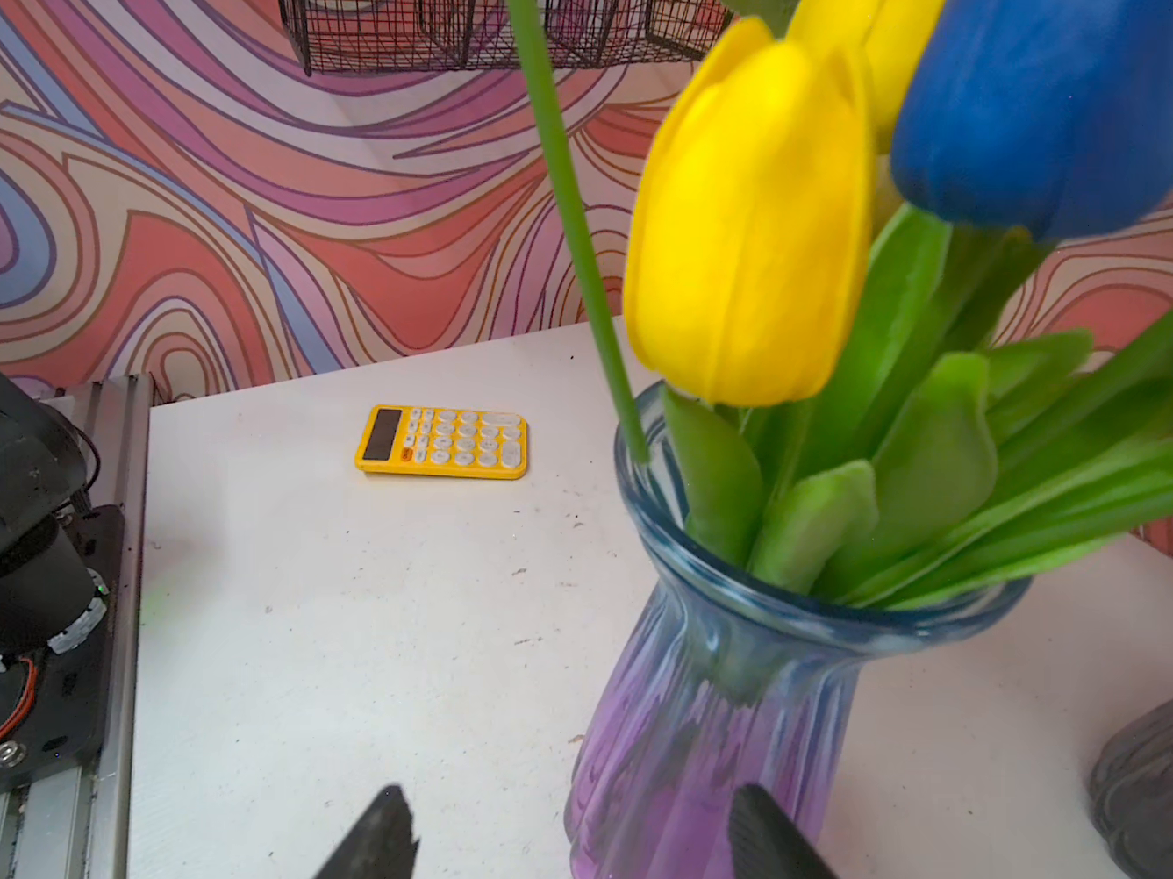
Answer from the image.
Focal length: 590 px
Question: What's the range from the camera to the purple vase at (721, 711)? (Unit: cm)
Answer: Looks like 17.1 centimetres.

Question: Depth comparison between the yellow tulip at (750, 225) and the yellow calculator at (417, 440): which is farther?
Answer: The yellow calculator.

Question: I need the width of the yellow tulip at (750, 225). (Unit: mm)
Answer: 31 millimetres wide.

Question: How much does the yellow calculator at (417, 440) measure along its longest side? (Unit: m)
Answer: Estimated 0.140 metres.

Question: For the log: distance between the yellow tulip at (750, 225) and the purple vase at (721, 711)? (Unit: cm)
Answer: Just about 13.6 centimetres.

